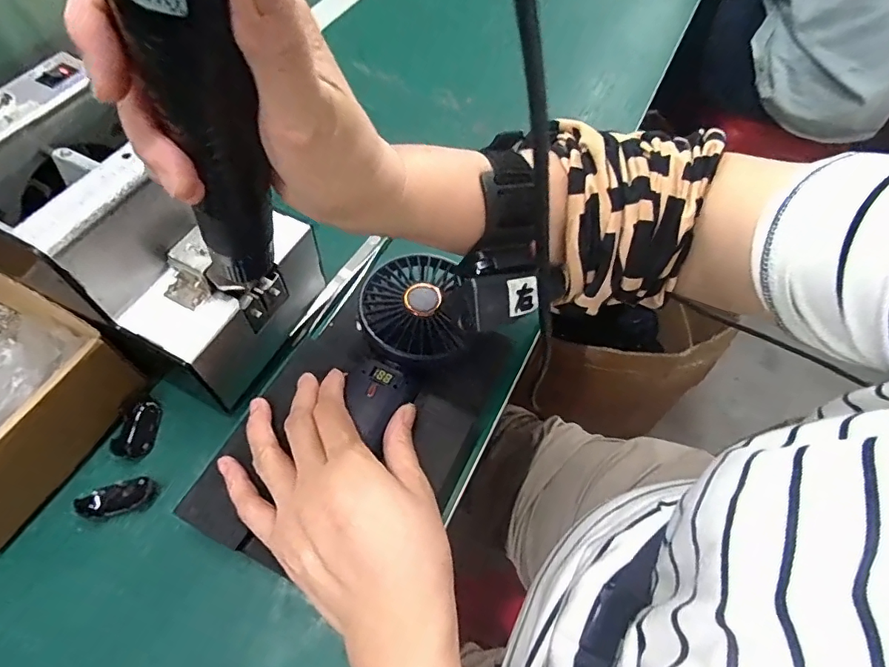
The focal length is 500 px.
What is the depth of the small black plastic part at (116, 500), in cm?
32.1
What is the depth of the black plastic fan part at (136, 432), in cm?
34.6
